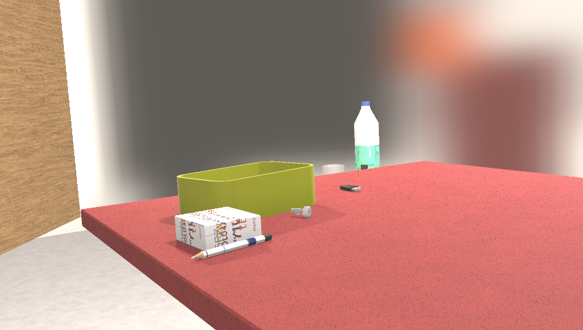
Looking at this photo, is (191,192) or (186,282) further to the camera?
(191,192)

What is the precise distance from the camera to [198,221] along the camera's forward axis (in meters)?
0.696

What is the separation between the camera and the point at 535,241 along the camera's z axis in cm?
64.8

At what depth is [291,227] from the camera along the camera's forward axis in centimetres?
77.7

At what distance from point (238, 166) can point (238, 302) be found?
462 mm

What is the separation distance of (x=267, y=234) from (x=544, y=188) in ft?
1.611

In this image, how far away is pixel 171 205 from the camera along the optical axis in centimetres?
97.2

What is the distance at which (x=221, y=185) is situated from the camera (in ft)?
2.620

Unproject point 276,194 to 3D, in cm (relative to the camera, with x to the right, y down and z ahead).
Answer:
(-2.2, 4.3, 85.7)

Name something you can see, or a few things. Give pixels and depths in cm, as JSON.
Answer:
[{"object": "bolt", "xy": [304, 212], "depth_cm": 82.5}, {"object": "bin", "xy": [250, 190], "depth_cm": 82.3}, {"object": "pencil", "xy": [233, 246], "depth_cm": 67.4}, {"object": "box", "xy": [216, 227], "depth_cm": 68.1}]

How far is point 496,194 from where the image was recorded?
36.40 inches

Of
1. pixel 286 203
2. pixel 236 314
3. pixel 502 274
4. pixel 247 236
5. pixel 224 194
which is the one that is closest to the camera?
pixel 236 314

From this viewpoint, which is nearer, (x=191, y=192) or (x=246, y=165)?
(x=191, y=192)

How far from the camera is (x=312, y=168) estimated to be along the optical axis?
910 mm

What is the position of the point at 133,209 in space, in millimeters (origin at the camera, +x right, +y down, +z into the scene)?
(-253, 71, 960)

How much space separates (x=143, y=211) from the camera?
938 millimetres

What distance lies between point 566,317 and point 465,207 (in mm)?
406

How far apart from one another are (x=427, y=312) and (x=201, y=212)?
0.364 meters
